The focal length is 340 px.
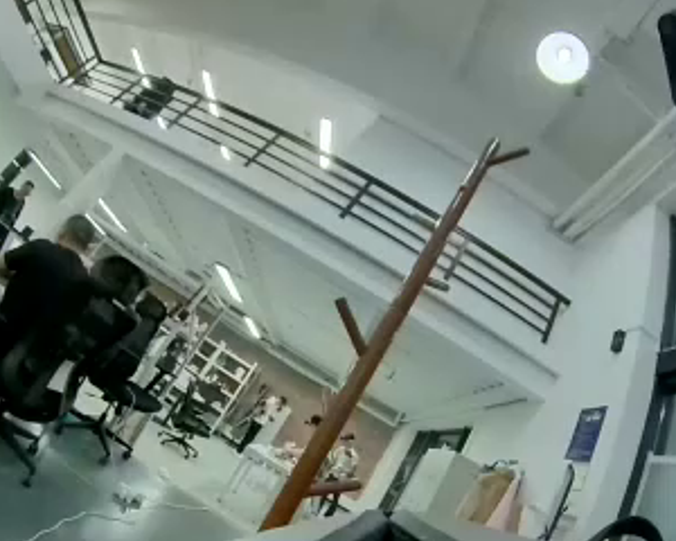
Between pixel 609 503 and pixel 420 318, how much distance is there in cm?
226.3

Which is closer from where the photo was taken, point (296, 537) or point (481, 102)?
point (296, 537)

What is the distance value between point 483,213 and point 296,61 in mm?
3214

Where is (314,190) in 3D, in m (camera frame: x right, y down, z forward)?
(-0.264, -0.883, 3.831)

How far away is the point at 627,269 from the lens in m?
2.777

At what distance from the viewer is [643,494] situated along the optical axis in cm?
147.8

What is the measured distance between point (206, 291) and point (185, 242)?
7.032 ft

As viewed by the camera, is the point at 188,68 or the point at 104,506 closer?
the point at 104,506

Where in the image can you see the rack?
[395,325]

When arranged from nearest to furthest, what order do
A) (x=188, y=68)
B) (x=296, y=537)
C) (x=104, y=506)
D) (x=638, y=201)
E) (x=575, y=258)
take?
(x=296, y=537), (x=104, y=506), (x=638, y=201), (x=575, y=258), (x=188, y=68)

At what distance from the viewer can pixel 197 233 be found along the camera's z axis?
179.38 inches

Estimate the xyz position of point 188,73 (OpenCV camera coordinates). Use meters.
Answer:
(-2.253, -2.999, 4.859)

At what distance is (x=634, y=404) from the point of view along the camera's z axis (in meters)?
1.847

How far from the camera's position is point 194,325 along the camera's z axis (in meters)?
3.367

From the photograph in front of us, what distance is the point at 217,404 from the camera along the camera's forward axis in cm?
478.0

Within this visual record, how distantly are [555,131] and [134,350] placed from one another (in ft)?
15.971

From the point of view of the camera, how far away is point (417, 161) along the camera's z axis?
4.169 metres

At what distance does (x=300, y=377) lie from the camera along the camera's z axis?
5.150 meters
